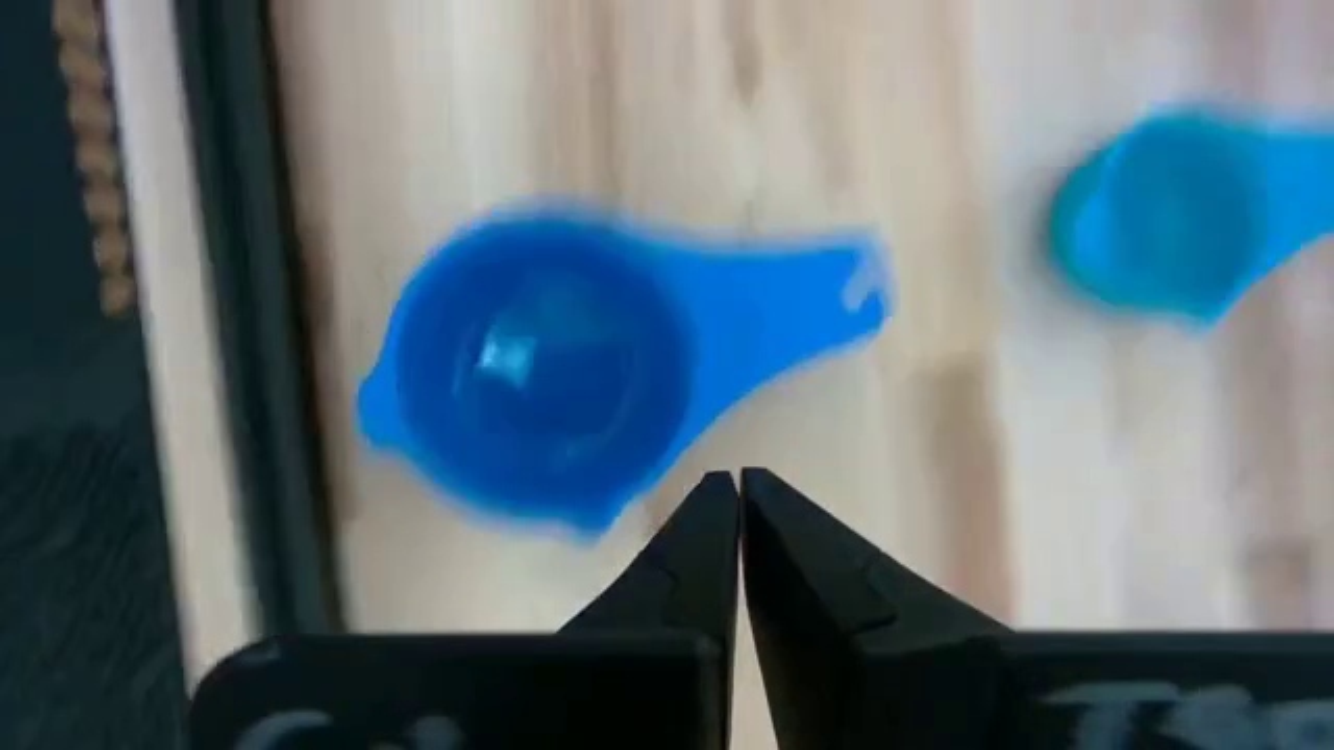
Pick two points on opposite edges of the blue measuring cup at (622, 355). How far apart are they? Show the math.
Actual span: about 7.7 cm
Opposite edges: (608, 525), (633, 226)
Span in the image = sqrt((633 - 608)^2 + (525 - 226)^2) = 300 px
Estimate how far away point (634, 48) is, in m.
0.22
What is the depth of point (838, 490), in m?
0.23
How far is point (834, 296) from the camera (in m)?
0.19
